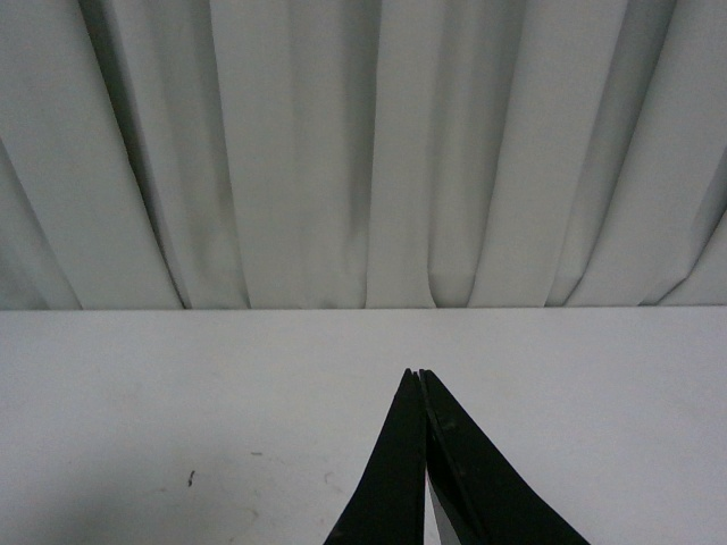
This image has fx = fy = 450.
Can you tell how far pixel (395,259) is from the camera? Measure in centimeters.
52.2cm

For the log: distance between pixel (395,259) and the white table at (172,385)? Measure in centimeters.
27.8cm

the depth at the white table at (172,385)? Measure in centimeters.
47.3cm

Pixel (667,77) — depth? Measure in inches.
15.6in

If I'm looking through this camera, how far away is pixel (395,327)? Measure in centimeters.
55.3cm

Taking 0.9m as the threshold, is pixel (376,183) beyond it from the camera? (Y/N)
N

